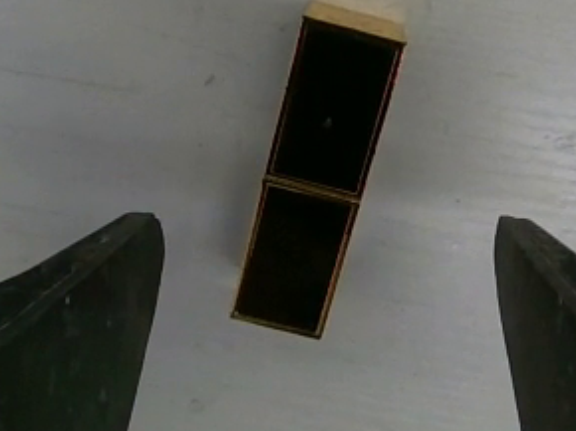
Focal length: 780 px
Along the viewing direction, how far away is the surface at x=32, y=38? Round it.
=> 19 centimeters.
Guess how far the surface at x=271, y=402 is from the lens. Round it.
=> 23 centimeters.
Estimate the camera's range to the surface at x=14, y=368. Round it.
=> 9 centimeters.
Which lies at the greater depth: the surface at x=90, y=406 or the surface at x=239, y=249?
=> The surface at x=239, y=249.
Depth estimate for the surface at x=24, y=106, please. Round it.
=> 20 centimeters.
depth of the surface at x=58, y=12
Round it.
=> 19 centimeters.
Measure how far the surface at x=32, y=38 and the surface at x=239, y=249 are from each other. Round it.
=> 7 centimeters.
